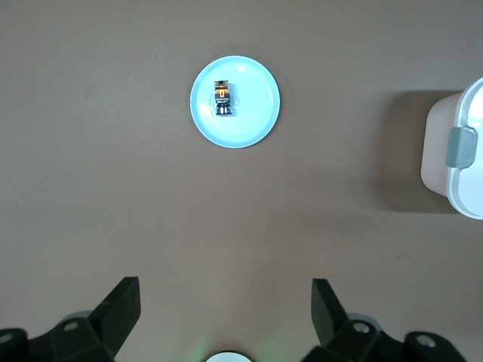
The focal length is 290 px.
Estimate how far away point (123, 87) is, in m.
0.625
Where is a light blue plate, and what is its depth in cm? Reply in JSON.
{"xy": [253, 90], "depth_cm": 60.4}
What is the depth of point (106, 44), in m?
0.612
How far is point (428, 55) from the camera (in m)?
0.584
